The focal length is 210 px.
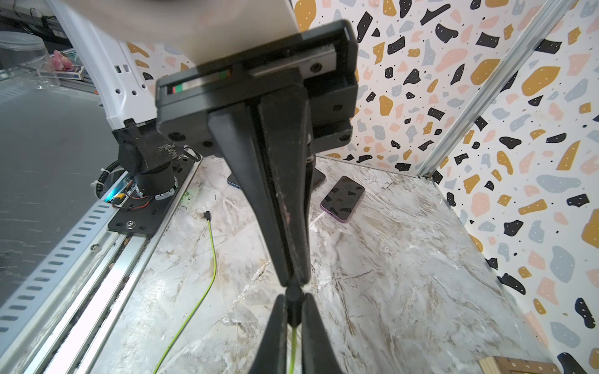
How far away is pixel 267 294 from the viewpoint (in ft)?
1.108

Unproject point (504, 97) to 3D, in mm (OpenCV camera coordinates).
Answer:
(554, -218, 555)

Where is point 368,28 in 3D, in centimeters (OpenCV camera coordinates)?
(18.2, -36.2, 51.9)

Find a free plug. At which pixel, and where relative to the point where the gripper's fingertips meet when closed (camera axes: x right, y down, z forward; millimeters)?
[206, 215], offset (-173, 2, 310)

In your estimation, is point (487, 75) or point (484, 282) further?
point (487, 75)

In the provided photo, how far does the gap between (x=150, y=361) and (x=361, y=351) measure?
0.283 meters

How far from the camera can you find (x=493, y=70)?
0.562m

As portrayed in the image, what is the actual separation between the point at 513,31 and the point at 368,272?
2.122 feet

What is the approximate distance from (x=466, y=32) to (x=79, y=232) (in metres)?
0.891

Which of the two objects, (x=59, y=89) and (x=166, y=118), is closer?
(x=166, y=118)

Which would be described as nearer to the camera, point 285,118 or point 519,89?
point 285,118

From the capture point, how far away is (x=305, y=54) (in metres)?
0.094

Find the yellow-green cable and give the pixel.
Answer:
[294,349]

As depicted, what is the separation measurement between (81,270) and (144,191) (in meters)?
0.136

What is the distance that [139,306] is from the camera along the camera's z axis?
0.288 metres

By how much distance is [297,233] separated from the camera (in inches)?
3.58

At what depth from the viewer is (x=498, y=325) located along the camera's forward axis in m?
0.399

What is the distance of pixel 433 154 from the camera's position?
0.718m

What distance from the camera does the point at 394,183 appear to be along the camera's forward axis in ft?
2.111
